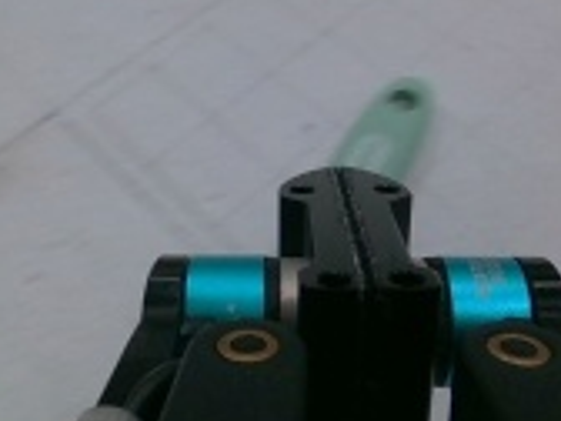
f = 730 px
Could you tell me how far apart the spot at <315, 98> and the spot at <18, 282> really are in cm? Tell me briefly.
approx 8.1 cm

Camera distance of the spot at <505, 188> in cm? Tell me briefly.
Around 16.0 cm.

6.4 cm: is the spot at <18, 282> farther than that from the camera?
yep

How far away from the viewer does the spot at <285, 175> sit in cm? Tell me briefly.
Around 16.6 cm.

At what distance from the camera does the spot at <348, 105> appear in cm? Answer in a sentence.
The depth is 17.5 cm.

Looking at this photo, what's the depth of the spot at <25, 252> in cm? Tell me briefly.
Depth: 16.0 cm.

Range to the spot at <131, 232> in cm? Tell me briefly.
Maybe 16.0 cm.

